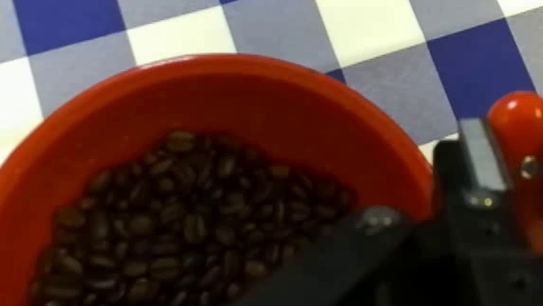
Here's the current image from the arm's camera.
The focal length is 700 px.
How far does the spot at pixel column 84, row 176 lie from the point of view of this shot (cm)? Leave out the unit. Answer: 26.3
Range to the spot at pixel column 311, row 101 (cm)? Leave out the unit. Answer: 24.8
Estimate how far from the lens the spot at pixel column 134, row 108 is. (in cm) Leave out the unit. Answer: 25.0
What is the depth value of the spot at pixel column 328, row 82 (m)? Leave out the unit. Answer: 0.244
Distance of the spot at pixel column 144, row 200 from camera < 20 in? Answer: Yes.
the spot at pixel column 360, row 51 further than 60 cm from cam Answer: No.
